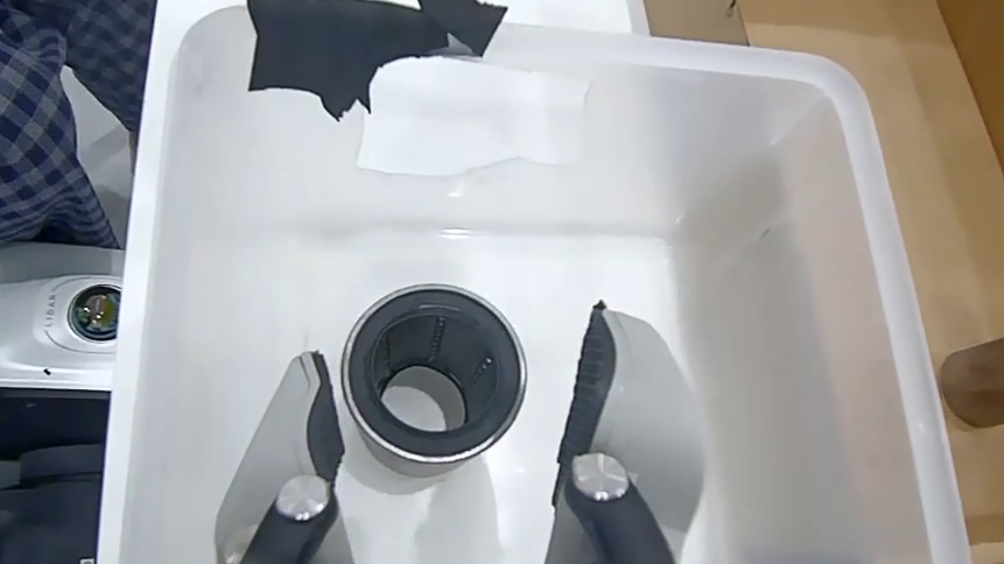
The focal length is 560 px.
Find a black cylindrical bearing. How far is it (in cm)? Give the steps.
Pixel: (450, 332)
Endpoints: (392, 294), (474, 456)
Size in pixels = √((474 - 392)² + (456 - 294)²) = 182 px
Real size ≈ 5.2 cm
Depth = focal length × real size / size in pixels = 560 × 5.2 / 182 = 16.0 cm
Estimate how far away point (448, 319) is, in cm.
16.6
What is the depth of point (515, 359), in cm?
15.9
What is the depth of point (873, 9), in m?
0.31
